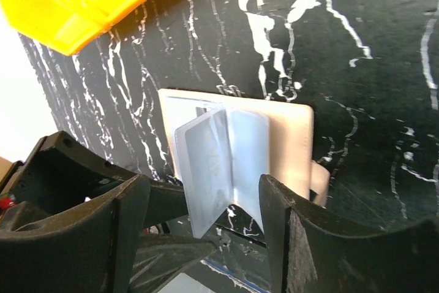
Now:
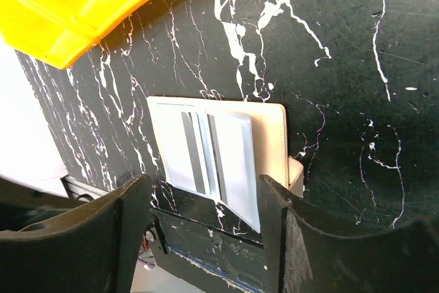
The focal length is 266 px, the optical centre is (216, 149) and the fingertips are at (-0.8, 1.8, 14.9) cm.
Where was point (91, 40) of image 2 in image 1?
[101, 27]
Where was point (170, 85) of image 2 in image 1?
[184, 78]
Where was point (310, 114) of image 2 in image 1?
[339, 118]
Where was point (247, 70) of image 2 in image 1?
[272, 66]
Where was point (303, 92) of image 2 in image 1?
[334, 93]
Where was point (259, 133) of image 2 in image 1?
[279, 135]
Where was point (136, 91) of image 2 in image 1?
[146, 82]
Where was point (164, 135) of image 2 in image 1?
[175, 130]
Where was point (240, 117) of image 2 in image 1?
[260, 116]
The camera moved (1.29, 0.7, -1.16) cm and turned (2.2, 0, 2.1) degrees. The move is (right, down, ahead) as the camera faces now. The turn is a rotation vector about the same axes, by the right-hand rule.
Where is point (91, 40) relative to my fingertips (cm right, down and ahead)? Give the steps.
Same point in image 1: (101, 27)
Lens distortion: small
Corrected for the turn = (101, 27) rotated by (-2.2, 0, -2.1) degrees = (99, 43)
Disparity in x = 99 − 91 = 8 px, too small to triangulate
Estimated depth ≈ 25.6 cm
Right of the camera = (x − centre x) × depth ÷ focal length = (91 − 216) × 25.6 ÷ 266 = -12.0 cm
Down from the camera = (y − centre y) × depth ÷ focal length = (40 − 149) × 25.6 ÷ 266 = -10.5 cm
Offset = (right, down, depth) − fingertips = (-12.0, -10.5, 25.6) − (-0.8, 1.8, 14.9) = (-11.2, -12.3, 10.7) cm
Would the fingertips close on that exact spot? no
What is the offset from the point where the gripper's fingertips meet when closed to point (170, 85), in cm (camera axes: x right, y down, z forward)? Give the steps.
Same point in image 1: (184, 78)
Lens distortion: small
Corrected for the turn = (184, 78) rotated by (-2.2, 0, -2.1) degrees = (182, 90)
Disparity in x = 182 − 170 = 12 px
Pixels from centre = 182 − 216 = -34 px
Depth = (focal length × move right − pixels from centre × move ahead) ÷ disparity = (266 × 1.29 − (-34) × (-1.16)) ÷ 12 = (343.14 − 39.44) ÷ 12 = 303.7 ÷ 12 = 25.3 cm
Right of the camera = (x − centre x) × depth ÷ focal length = (170 − 216) × 25.3 ÷ 266 = -4.4 cm
Down from the camera = (y − centre y) × depth ÷ focal length = (85 − 149) × 25.3 ÷ 266 = -6.1 cm
Offset = (right, down, depth) − fingertips = (-4.4, -6.1, 25.3) − (-0.8, 1.8, 14.9) = (-3.6, -7.9, 10.4) cm
Would the fingertips close on that exact spot? no
